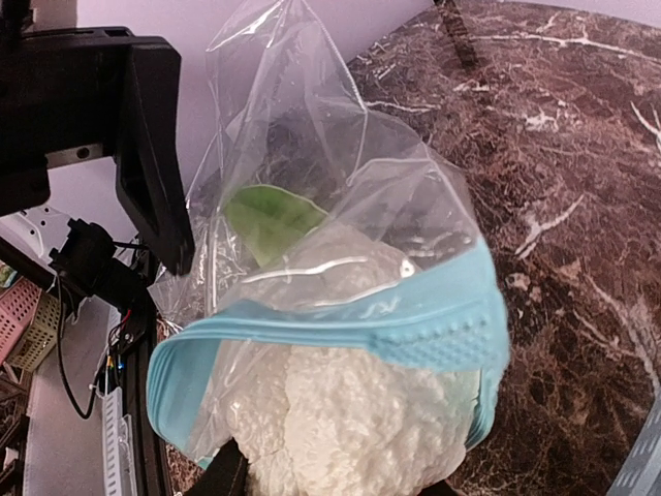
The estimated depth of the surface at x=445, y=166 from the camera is 29.1 centimetres.
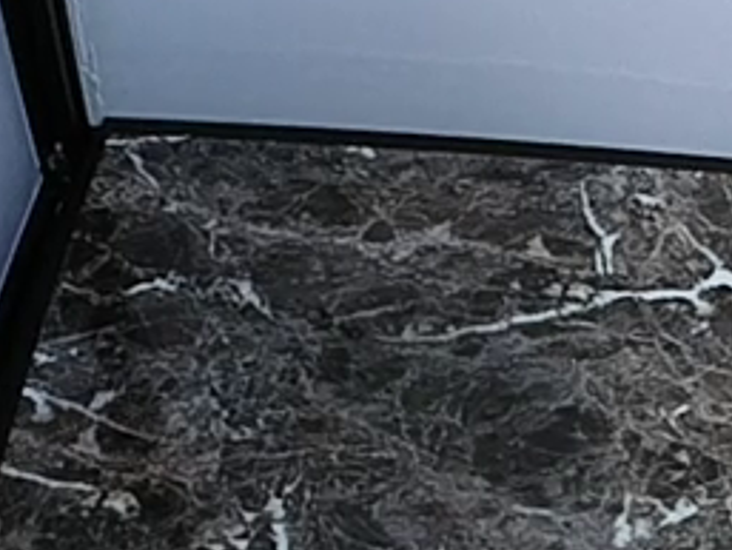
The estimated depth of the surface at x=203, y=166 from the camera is 55.5 centimetres.
